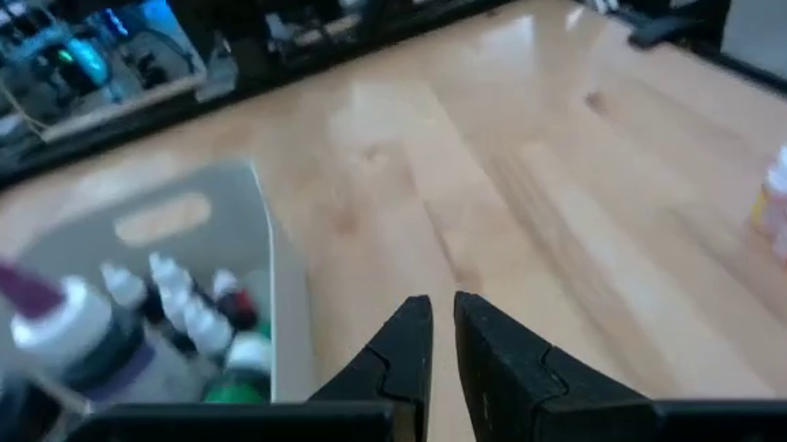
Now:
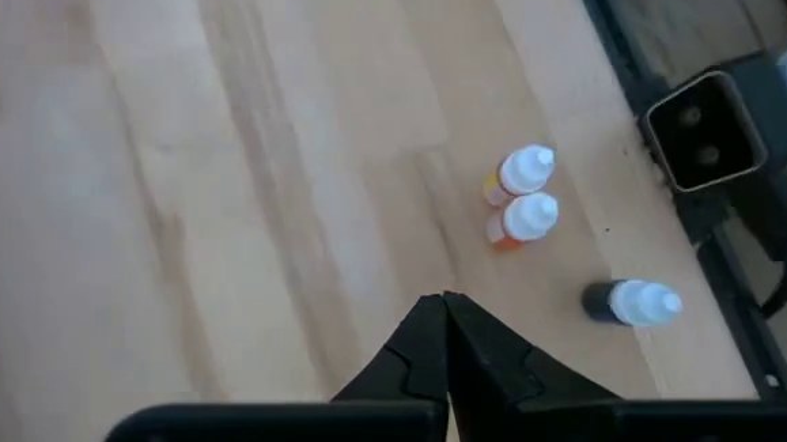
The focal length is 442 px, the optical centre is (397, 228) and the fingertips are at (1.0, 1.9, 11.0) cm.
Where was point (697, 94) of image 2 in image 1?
out of view
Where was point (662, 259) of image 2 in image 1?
out of view
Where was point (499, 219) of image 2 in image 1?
[783, 219]
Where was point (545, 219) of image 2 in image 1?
out of view
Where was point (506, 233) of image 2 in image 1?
out of view
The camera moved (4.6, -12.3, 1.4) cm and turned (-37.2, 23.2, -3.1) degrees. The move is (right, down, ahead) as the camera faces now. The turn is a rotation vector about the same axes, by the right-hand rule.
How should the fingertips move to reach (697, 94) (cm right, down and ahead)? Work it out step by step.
Same point in image 1: out of view, so can't triangulate
Estimated depth ~ 17.8 cm
Right of the camera ~ 12.3 cm
Down from the camera ~ -5.5 cm
Offset = (right, down, depth) - fingertips = (12.3, -5.5, 17.8) - (1.0, 1.9, 11.0) = (11.3, -7.4, 6.8) cm
Between the fingers? no
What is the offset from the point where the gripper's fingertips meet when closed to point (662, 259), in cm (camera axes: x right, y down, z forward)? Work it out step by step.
Same point in image 1: out of view, so can't triangulate
Estimated depth ~ 20.5 cm
Right of the camera = (x - centre x) * depth / focal length = (662 - 397) * 20.5 / 442 = 12.3 cm
Down from the camera = (y - centre y) * depth / focal length = (259 - 228) * 20.5 / 442 = 1.4 cm
Offset = (right, down, depth) - fingertips = (12.3, 1.4, 20.5) - (1.0, 1.9, 11.0) = (11.3, -0.5, 9.5) cm
Between the fingers? no
